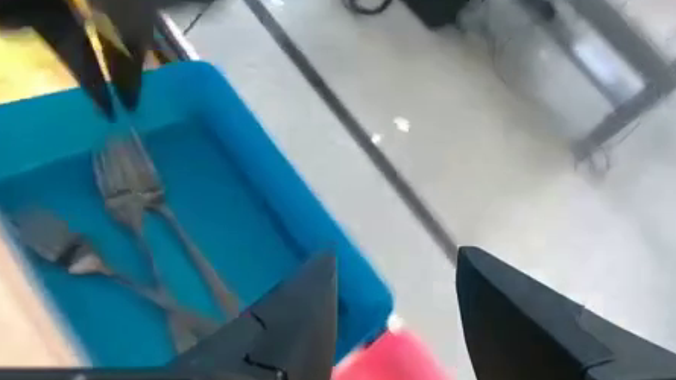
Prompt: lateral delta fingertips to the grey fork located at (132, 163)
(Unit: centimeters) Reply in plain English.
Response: Seen from the wrist camera, the grey fork located at (132, 163) is offset from the fingertips by 18.8 centimeters left.

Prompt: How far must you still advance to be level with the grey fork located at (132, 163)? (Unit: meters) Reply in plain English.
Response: Projected onto the approach axis, the distance from the fingertips to the grey fork located at (132, 163) comes to 0.270 meters.

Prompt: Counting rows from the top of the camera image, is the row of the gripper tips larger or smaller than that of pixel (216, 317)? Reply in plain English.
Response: The row number is smaller for the gripper tips.

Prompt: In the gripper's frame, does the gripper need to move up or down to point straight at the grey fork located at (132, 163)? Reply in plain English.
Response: To aim directly at the grey fork located at (132, 163), the end effector must shift, in its own frame, down.

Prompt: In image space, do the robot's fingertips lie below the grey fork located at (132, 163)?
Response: Yes.

